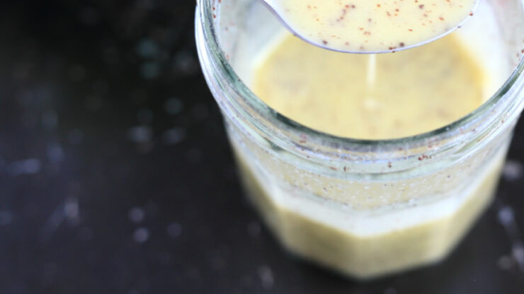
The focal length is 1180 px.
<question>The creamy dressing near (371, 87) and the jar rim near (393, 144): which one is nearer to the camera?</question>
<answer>jar rim</answer>
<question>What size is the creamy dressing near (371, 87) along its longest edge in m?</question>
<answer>0.06</answer>
